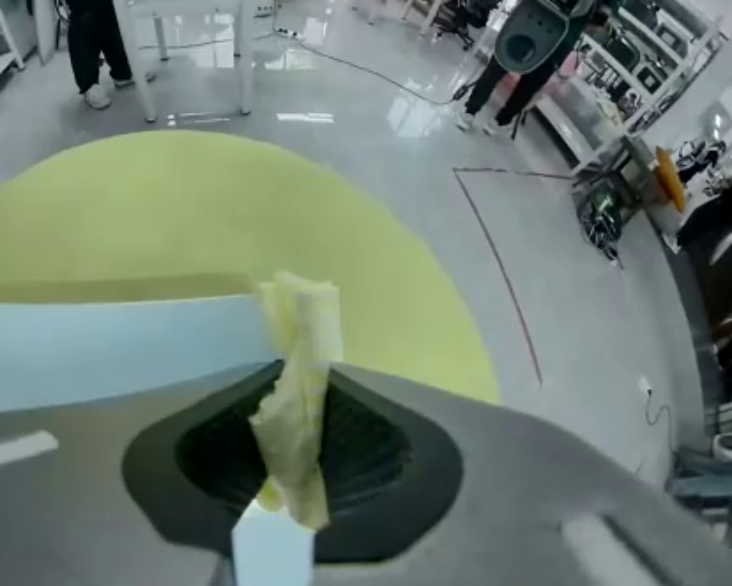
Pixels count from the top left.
Input: Nearer to camera: the spot at [145, 55], or the spot at [338, 195]?
Output: the spot at [338, 195]
Input: Which one is deeper in the image, the spot at [442, 236] or the spot at [501, 223]?
Output: the spot at [501, 223]
Input: What distance is there between the spot at [338, 195] and the spot at [501, 223]? (Unit: centimeters)
Output: 149.1 cm
